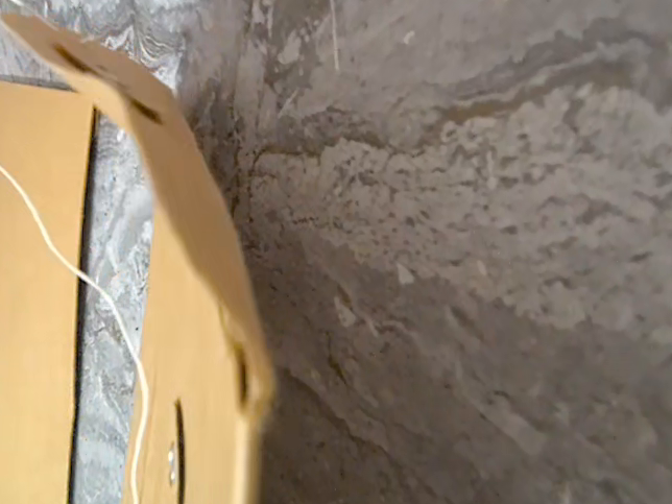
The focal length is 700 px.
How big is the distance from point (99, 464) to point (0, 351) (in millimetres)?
127

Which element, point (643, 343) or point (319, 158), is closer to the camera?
point (643, 343)

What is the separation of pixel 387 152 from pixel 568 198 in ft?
0.131

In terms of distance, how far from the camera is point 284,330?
172 mm

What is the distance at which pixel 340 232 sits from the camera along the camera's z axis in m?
0.156

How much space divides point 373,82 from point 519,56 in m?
0.034

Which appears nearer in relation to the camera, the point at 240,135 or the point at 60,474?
the point at 240,135

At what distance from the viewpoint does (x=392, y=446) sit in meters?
0.148

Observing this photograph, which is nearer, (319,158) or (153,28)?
(319,158)

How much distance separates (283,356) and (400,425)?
0.039 meters

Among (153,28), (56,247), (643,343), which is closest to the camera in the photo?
(643,343)

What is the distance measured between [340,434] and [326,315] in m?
0.024

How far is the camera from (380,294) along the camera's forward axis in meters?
0.148

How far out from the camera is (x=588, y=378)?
0.382 feet

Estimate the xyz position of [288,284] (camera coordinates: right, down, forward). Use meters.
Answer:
(-0.013, 0.007, 0.170)

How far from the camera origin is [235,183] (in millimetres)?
186

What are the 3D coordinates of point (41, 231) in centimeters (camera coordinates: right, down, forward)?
(-13.5, -0.9, 30.0)

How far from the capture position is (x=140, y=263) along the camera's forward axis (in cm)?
23.3

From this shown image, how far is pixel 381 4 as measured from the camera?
0.144 metres

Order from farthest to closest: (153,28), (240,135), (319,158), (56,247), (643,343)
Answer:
(56,247)
(153,28)
(240,135)
(319,158)
(643,343)

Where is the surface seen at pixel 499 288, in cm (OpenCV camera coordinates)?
(2.7, 0.5, 12.7)

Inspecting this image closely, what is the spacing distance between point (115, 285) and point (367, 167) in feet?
0.442

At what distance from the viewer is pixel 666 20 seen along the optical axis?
105 mm
